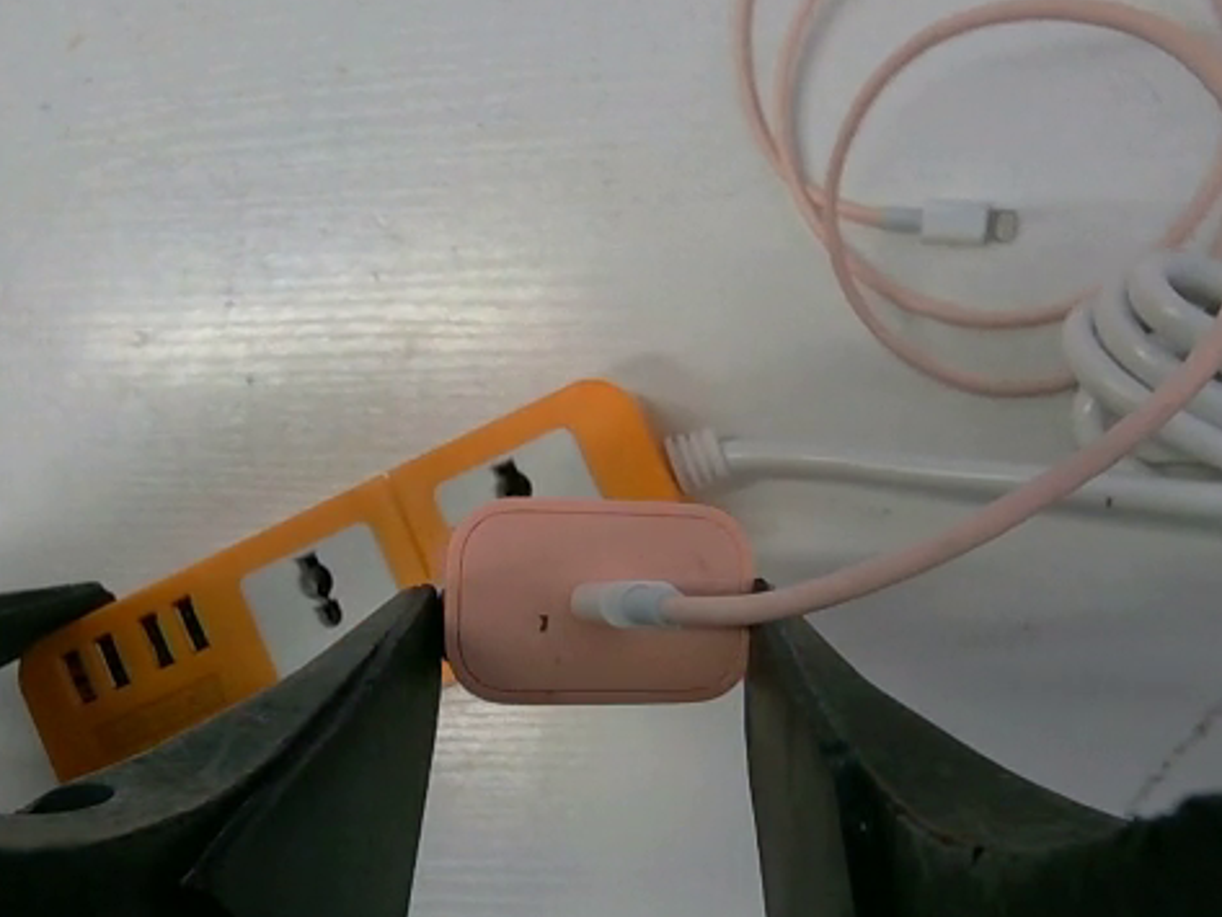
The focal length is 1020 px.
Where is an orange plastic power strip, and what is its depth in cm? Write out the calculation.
Pixel: (156, 662)
Opposite edges: (35, 720), (651, 429)
Span in pixels = √((651 − 35)² + (720 − 429)²) = 681 px
Actual span ≈ 15.8 cm
Distance = focal length × actual span / span in pixels = 1020 × 15.8 / 681 = 23.7 cm
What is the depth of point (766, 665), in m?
0.12
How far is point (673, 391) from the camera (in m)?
0.24
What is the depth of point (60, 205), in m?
0.26
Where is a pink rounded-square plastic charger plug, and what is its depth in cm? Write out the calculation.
Pixel: (517, 559)
Opposite edges: (596, 704), (601, 502)
Span in pixels = √((601 − 596)² + (704 − 502)²) = 202 px
Actual span ≈ 2.8 cm
Distance = focal length × actual span / span in pixels = 1020 × 2.8 / 202 = 14.1 cm
